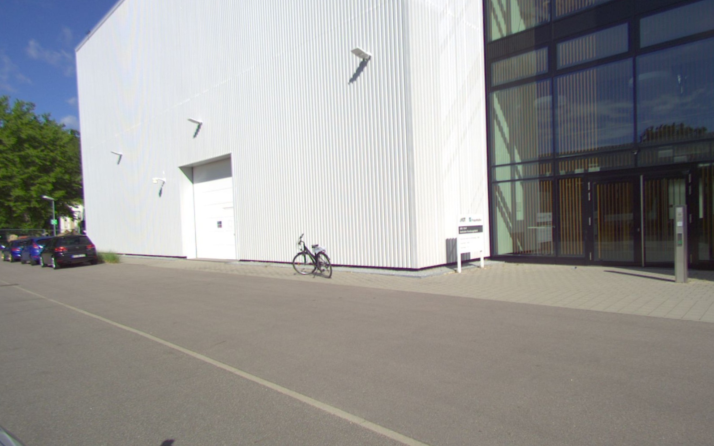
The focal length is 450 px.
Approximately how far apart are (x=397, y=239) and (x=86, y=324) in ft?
23.9

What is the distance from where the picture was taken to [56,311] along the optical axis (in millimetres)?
9519

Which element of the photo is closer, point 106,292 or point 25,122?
point 106,292

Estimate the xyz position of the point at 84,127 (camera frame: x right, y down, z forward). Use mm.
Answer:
(-19452, -6610, 32883)

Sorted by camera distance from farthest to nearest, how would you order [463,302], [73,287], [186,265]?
[186,265] → [73,287] → [463,302]

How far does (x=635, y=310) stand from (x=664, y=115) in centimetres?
690

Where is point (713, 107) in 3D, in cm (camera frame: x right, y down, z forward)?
(834, -264, 1019)

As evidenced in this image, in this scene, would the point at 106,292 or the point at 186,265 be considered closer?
the point at 106,292

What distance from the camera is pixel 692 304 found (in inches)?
255

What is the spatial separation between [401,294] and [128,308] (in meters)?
5.60

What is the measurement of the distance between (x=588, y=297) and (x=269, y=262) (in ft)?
38.5

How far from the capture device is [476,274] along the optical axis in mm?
11241

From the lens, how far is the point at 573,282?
918 cm

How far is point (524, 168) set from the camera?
16.2m

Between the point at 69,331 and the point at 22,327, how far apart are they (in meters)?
1.23

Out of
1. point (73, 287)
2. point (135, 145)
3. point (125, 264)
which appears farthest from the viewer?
point (135, 145)

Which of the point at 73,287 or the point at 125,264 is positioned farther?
the point at 125,264

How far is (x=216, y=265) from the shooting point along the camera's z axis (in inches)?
704

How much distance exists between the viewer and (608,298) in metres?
7.28

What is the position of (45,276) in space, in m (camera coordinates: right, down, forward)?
(-12.51, 2.09, 18.43)

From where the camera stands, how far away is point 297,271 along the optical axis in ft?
41.1

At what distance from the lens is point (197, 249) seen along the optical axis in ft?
73.0

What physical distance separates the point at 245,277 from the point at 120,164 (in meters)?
18.9
